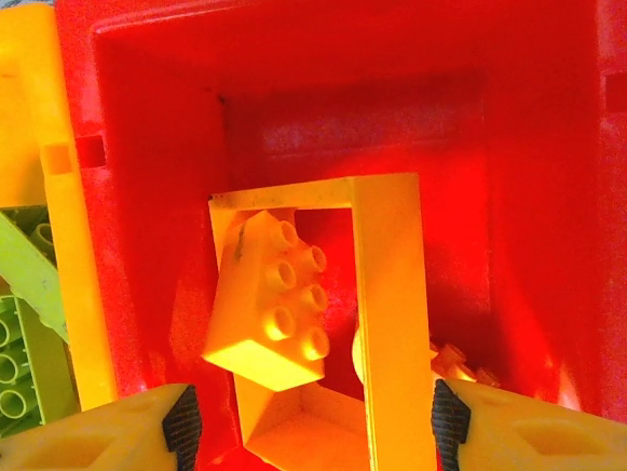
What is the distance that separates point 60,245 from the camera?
0.10 meters

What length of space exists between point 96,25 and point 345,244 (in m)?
0.11

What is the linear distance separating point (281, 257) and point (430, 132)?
76mm

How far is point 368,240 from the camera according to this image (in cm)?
10.7

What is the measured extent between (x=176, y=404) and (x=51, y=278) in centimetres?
10.1

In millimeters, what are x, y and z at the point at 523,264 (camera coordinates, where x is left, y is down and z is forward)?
(-63, 9, 126)

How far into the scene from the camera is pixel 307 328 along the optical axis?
12.0cm

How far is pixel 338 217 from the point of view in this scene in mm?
163

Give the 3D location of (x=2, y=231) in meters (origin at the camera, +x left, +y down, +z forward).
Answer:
(0.114, -0.001, 0.152)

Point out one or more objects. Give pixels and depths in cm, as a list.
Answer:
- red bin (545, 144): 10.6 cm

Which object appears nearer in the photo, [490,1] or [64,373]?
[490,1]

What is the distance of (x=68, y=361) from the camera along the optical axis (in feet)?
0.62

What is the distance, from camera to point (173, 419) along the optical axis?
79 mm

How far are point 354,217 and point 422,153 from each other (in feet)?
0.21

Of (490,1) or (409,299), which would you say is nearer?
(490,1)

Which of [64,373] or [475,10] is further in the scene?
[64,373]

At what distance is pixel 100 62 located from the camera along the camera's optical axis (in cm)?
9.5

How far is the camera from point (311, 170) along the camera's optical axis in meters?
0.16
